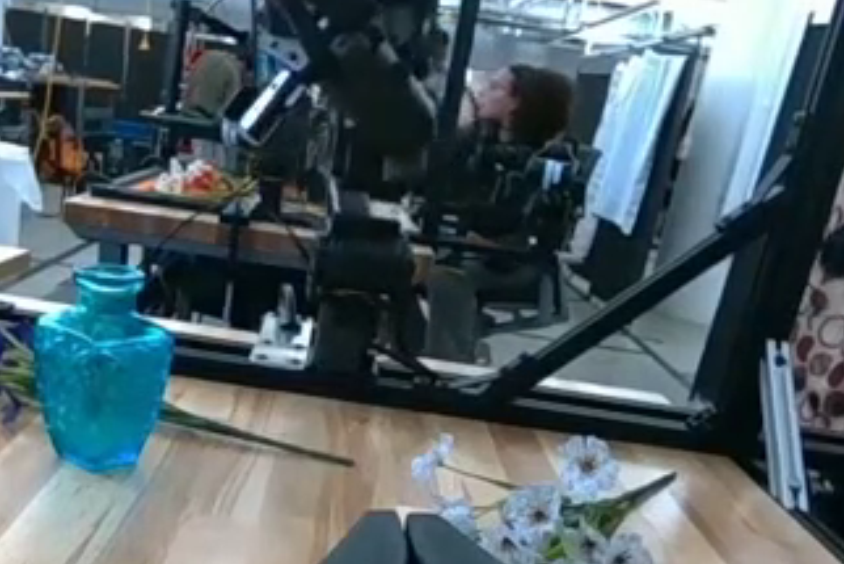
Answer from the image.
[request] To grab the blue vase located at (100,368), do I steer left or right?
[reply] Left.
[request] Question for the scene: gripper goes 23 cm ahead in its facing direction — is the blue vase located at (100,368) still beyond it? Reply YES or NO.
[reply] YES.
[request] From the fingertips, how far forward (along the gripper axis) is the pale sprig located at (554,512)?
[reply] The pale sprig located at (554,512) is 30.7 cm ahead.
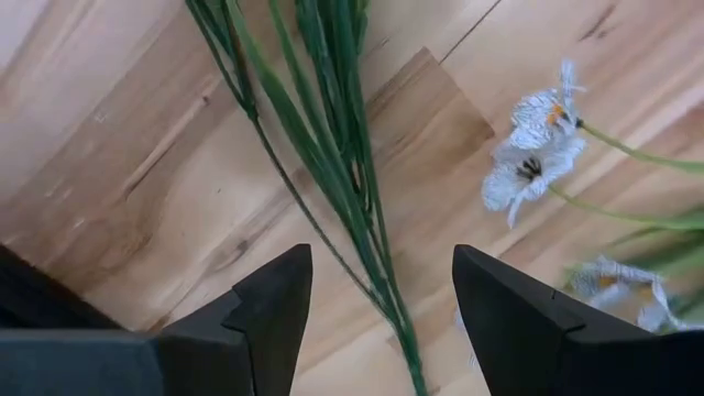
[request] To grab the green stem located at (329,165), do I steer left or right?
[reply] Left.
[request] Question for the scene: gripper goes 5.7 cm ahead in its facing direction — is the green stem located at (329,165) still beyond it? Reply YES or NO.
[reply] NO.
